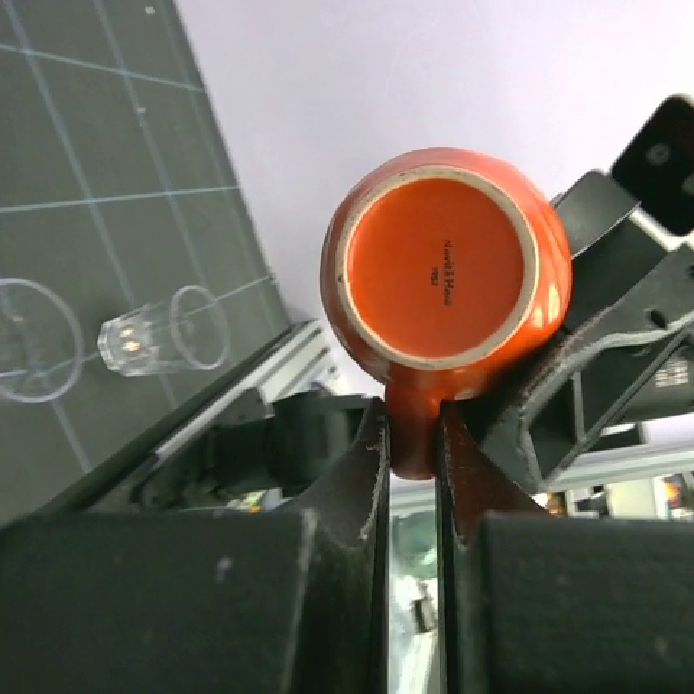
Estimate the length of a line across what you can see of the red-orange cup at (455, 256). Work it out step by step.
Actual size ~ 4.9 cm
Opposite edges: (363, 367), (523, 177)
Size in the image = sqrt((523 - 363)**2 + (367 - 177)**2) = 248 px
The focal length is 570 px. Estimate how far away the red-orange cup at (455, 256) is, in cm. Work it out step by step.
Depth = focal length * actual size / size in the image = 570 * 4.9 / 248 = 11.3 cm
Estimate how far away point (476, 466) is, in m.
0.10
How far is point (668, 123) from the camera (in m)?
0.21
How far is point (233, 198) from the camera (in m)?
0.64
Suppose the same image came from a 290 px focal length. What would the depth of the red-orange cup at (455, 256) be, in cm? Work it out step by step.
Depth = focal length * actual size / size in the image = 290 * 4.9 / 248 = 5.7 cm
